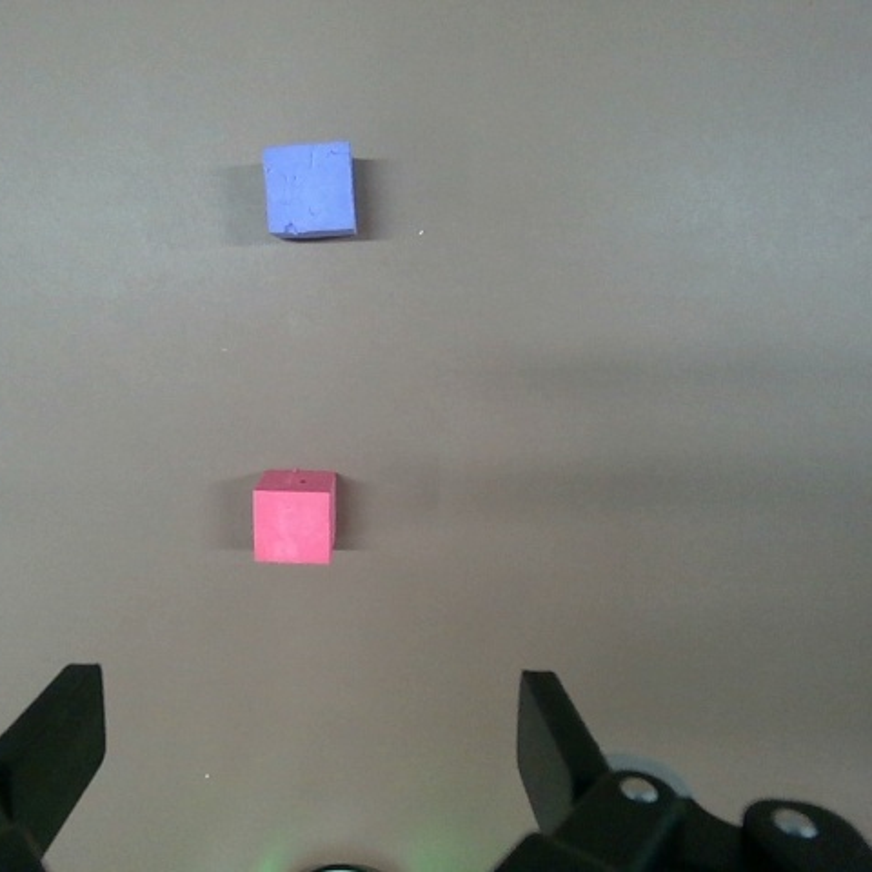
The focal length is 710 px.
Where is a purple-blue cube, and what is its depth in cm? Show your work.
Pixel: (313, 189)
Edges: (306, 145), (313, 237)
Apparent size = sqrt((313 - 306)^2 + (237 - 145)^2) = 92 px
True size ≈ 6.3 cm
Distance from the camera = focal length * true size / apparent size = 710 * 6.3 / 92 = 48.6 cm
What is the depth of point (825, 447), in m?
0.57
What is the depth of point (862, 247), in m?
0.54
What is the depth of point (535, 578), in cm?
60.9
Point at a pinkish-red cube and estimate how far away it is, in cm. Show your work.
Pixel: (295, 518)
Edges: (295, 469), (295, 564)
Apparent size = 564 - 469 = 95 px
True size ≈ 7.8 cm
Distance from the camera = focal length * true size / apparent size = 710 * 7.8 / 95 = 58.3 cm
